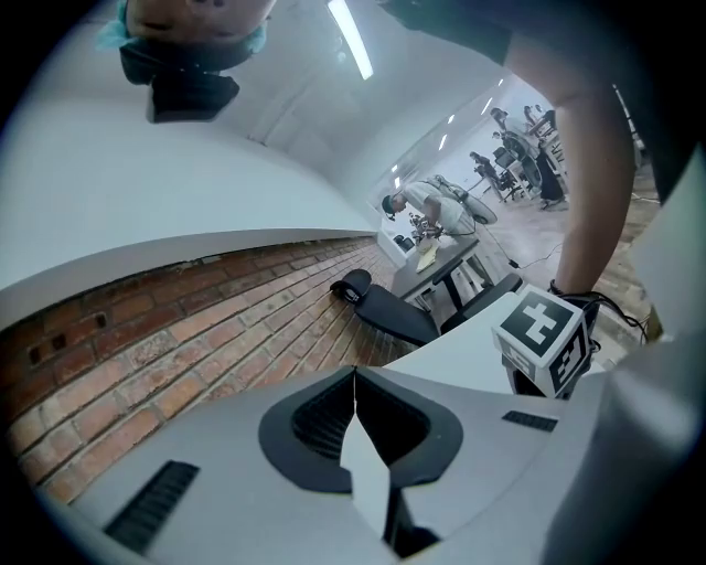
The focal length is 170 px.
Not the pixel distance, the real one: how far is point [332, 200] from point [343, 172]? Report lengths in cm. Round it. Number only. 140
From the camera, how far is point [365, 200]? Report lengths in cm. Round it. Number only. 275
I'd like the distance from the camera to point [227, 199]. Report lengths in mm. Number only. 478
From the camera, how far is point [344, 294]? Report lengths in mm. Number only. 883
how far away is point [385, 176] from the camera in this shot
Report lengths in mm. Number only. 2634
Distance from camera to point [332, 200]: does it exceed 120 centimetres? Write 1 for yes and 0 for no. 1
